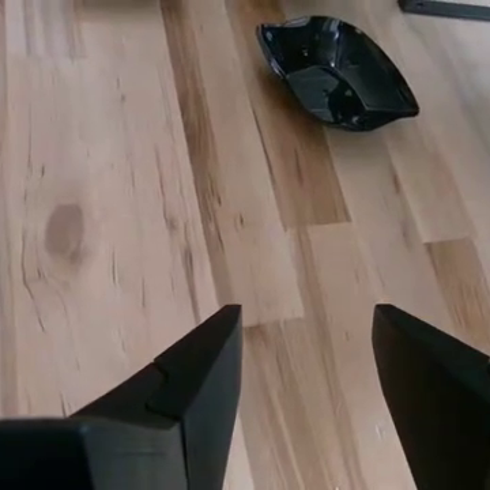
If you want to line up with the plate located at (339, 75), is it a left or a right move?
Right.
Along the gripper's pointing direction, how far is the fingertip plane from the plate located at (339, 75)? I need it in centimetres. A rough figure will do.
Approximately 20 centimetres.
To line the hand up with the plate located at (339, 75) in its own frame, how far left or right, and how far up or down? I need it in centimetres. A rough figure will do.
Right: 3 centimetres; up: 6 centimetres.
